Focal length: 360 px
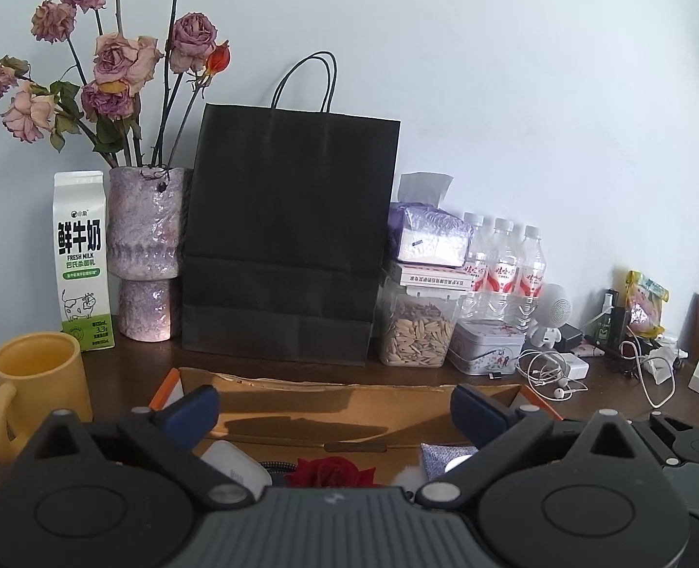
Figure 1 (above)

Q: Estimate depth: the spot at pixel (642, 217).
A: 644 millimetres.
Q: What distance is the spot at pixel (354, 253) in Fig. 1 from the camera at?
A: 455 millimetres.
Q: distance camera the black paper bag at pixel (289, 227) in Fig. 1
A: 443 millimetres.
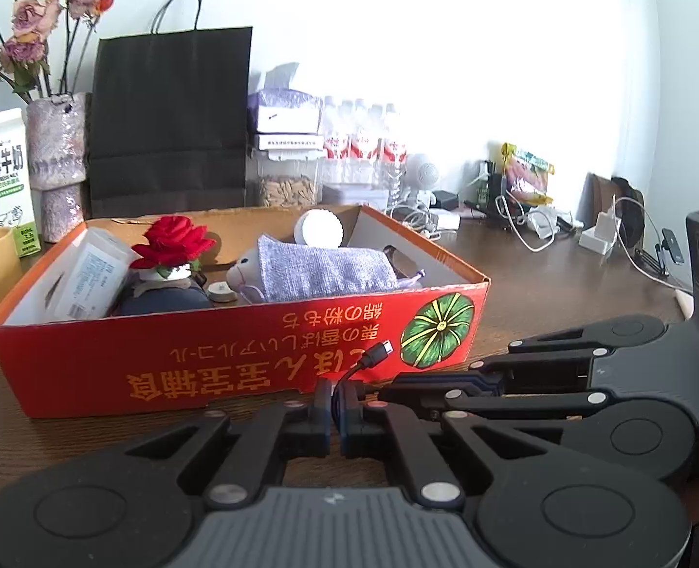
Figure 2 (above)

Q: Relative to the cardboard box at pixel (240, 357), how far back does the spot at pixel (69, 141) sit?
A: 207 millimetres.
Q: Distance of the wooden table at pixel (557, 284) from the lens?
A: 464 millimetres.
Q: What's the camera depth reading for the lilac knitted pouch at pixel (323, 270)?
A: 248 millimetres.
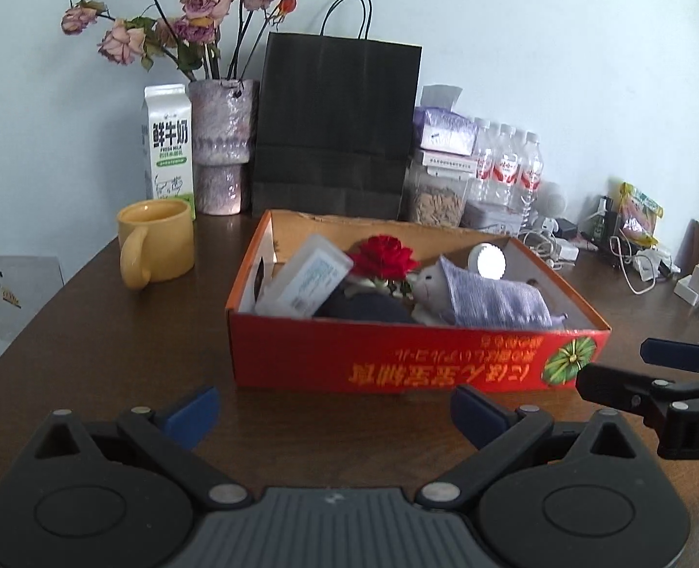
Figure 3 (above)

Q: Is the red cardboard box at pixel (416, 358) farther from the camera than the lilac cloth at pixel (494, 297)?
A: No.
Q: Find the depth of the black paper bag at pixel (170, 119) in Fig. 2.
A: 457 millimetres.
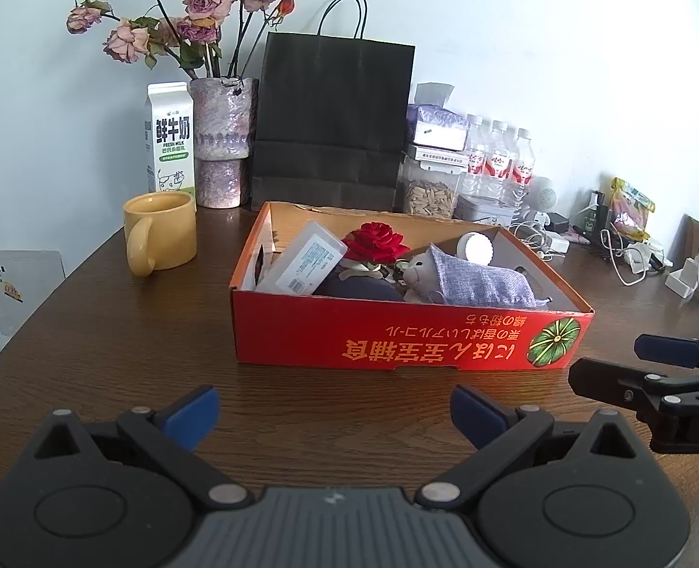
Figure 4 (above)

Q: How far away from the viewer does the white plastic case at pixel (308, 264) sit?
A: 310 millimetres.
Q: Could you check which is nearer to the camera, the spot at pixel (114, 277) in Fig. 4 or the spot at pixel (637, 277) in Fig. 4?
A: The spot at pixel (114, 277) in Fig. 4.
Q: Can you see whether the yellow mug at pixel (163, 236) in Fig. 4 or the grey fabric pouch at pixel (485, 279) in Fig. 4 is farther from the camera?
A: The yellow mug.
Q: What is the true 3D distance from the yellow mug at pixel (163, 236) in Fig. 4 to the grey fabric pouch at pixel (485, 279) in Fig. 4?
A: 356 millimetres.
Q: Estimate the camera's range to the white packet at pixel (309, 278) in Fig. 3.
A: 289 millimetres.
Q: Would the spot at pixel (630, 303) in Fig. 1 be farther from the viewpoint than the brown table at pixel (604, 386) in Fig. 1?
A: Yes.
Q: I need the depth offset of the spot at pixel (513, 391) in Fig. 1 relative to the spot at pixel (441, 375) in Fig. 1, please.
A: -168 millimetres.
